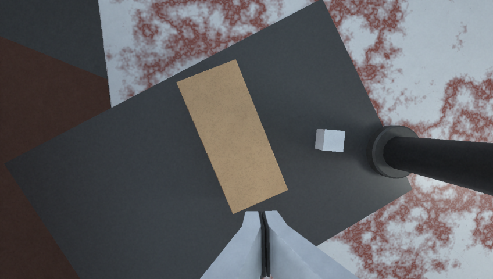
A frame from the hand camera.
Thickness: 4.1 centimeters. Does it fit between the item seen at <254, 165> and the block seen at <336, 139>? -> yes
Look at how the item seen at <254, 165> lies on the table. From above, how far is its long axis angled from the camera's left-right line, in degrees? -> 68°
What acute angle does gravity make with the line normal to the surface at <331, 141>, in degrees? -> 0°
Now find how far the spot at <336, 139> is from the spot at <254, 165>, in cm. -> 14.3 centimeters
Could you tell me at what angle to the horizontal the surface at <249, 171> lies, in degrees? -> 0°
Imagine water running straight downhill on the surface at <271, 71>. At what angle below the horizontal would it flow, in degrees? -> 0°
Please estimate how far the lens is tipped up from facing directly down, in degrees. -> 7°
